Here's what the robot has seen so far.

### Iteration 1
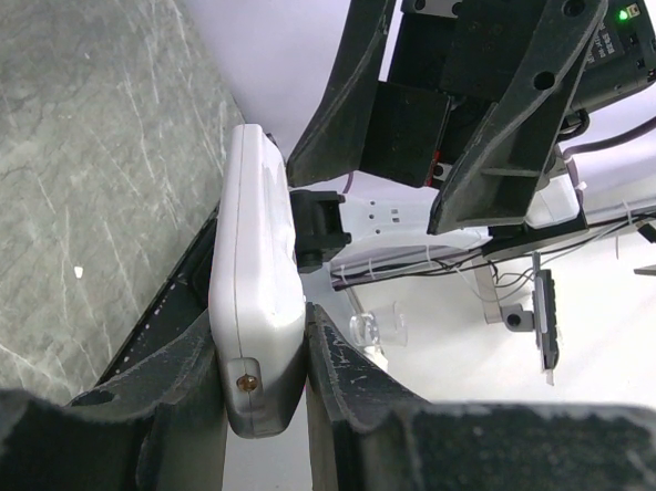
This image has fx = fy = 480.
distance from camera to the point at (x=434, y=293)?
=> I'd estimate 0.997 m.
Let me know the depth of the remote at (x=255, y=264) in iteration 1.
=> Somewhere near 0.108 m.

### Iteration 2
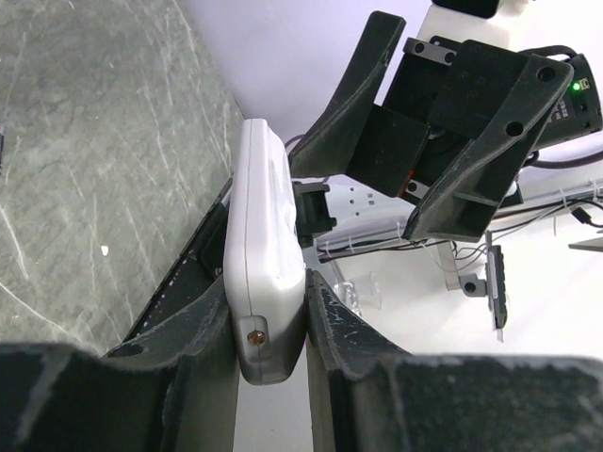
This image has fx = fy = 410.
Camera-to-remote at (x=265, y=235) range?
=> 0.109 m from the camera.
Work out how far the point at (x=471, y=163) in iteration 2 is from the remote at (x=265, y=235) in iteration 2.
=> About 0.127 m.
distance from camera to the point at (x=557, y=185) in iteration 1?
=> Its depth is about 0.462 m.
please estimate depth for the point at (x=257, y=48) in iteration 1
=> Around 0.728 m.
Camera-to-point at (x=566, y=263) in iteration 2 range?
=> Approximately 0.945 m.
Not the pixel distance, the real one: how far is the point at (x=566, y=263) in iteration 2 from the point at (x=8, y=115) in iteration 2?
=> That's roughly 1.071 m.
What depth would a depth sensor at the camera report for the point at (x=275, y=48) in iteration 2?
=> Approximately 0.718 m.
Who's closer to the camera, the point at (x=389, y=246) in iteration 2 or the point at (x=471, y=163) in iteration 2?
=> The point at (x=471, y=163) in iteration 2, I think.
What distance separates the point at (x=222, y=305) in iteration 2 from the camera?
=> About 0.103 m from the camera.
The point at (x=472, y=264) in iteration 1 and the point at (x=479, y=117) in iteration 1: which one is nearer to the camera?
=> The point at (x=479, y=117) in iteration 1 is closer.
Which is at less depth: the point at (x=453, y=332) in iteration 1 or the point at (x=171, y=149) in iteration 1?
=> the point at (x=171, y=149) in iteration 1
